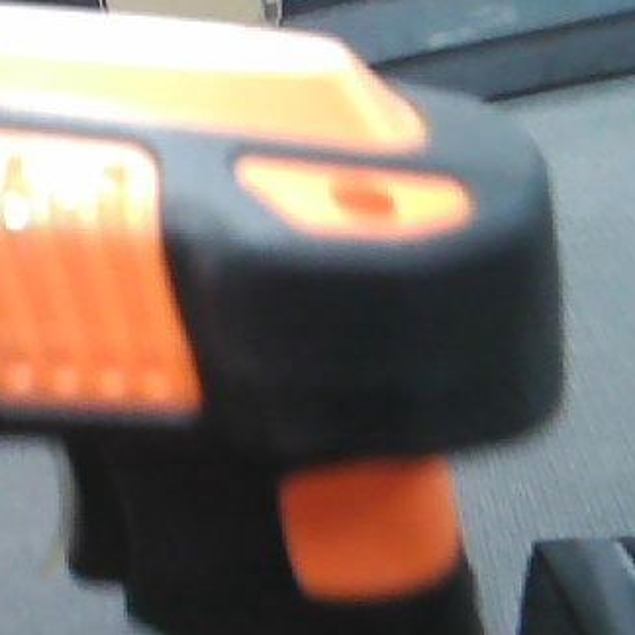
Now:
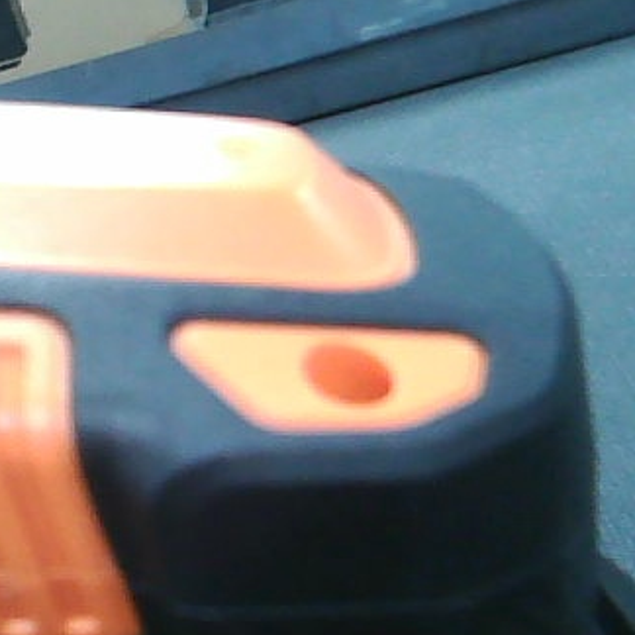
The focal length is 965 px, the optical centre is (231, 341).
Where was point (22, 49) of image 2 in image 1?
hidden
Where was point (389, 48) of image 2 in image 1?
[456, 57]
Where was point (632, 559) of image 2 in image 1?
out of view
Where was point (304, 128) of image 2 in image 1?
hidden
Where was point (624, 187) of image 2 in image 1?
out of view
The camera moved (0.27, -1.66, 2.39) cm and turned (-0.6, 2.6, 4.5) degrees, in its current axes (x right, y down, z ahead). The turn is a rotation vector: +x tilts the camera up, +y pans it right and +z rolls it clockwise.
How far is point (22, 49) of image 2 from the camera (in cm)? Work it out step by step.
Same point in image 1: hidden, so can't triangulate
Depth ~ 74.5 cm
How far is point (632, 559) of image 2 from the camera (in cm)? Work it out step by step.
Same point in image 1: out of view, so can't triangulate
Depth ~ 26.6 cm
